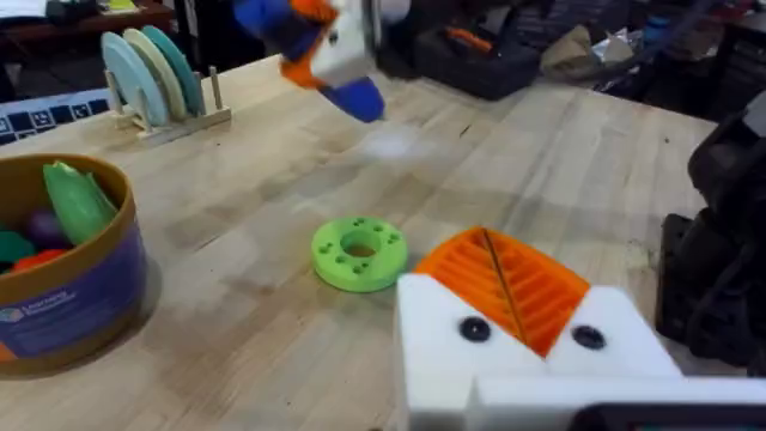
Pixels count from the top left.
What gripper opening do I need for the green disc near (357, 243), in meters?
roughly 0.083 meters

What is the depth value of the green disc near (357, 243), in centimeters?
41.6 centimeters.

